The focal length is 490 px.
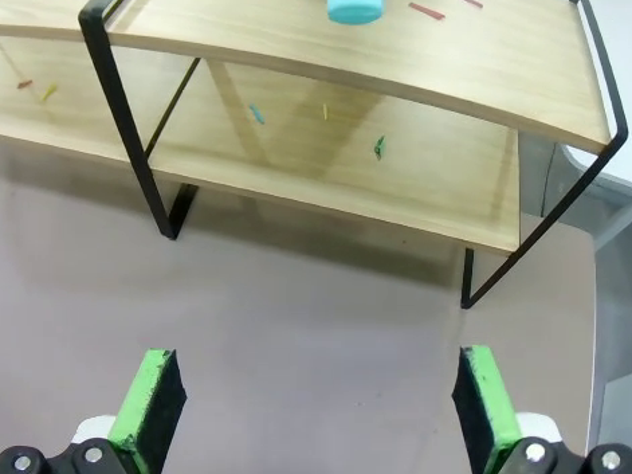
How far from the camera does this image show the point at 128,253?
60.9cm

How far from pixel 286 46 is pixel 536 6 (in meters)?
0.244

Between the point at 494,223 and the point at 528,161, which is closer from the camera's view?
the point at 494,223

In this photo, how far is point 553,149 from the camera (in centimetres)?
161.6

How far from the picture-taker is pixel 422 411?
54.5 centimetres

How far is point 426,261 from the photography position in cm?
63.2

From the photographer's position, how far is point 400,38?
13.30 inches

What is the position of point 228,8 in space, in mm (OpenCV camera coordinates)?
(-67, -174, 341)

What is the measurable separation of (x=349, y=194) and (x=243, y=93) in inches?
7.02

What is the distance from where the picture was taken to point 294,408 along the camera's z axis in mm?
538

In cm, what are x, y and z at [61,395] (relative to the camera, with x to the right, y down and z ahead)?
(-31.1, 19.5, 51.9)

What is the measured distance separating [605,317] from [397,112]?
1.351m

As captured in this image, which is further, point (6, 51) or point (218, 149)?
point (6, 51)

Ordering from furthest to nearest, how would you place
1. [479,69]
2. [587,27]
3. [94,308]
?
[94,308], [587,27], [479,69]

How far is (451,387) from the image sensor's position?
55.9cm

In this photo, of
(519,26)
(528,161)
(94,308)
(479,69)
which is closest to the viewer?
(479,69)

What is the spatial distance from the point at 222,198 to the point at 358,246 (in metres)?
0.196

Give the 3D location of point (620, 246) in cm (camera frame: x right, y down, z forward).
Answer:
(114.3, 3.9, 158.6)

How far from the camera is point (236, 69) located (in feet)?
1.833

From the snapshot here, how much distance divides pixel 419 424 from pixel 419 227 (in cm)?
24.1

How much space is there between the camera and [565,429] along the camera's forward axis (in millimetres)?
538

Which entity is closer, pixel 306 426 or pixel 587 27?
pixel 587 27

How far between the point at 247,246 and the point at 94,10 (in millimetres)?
370
